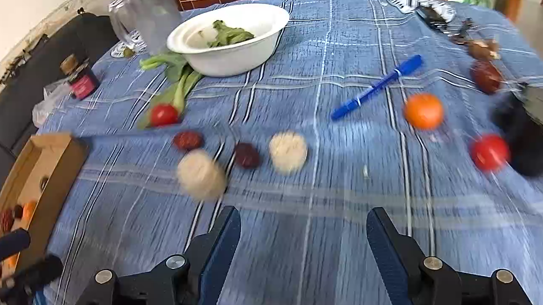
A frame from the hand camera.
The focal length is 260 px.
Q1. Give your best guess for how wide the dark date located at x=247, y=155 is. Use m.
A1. 0.022 m.

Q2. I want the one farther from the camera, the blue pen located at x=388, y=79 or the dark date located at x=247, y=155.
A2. The blue pen.

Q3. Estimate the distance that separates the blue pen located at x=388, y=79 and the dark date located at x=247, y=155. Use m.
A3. 0.157 m.

